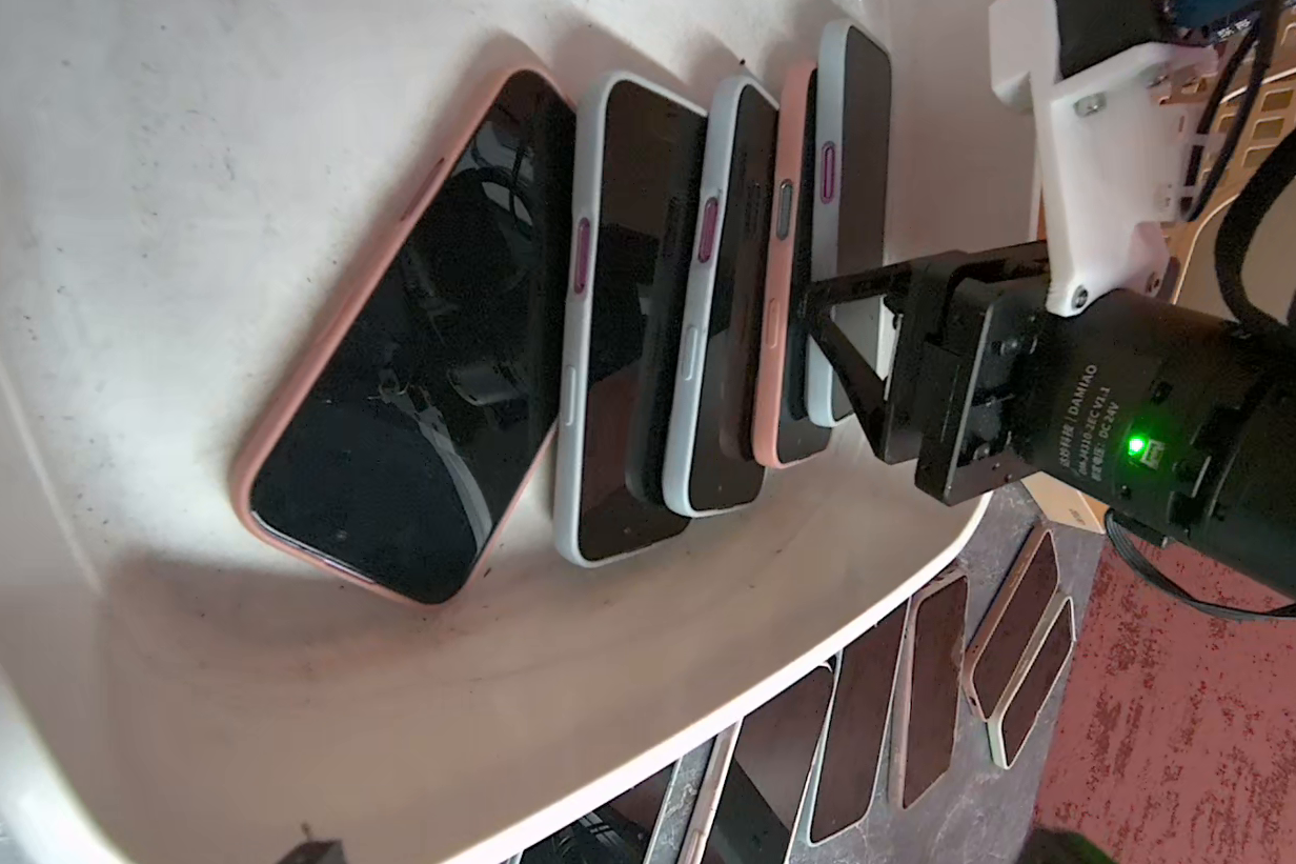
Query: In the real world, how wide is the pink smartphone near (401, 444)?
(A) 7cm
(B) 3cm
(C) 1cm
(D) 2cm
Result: A
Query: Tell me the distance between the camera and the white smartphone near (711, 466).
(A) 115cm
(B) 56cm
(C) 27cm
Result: C
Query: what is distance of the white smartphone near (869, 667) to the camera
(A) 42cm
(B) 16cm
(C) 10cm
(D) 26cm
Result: A
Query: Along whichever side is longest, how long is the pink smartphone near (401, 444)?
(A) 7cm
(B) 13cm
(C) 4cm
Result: B
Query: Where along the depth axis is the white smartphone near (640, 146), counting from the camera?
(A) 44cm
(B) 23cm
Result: B
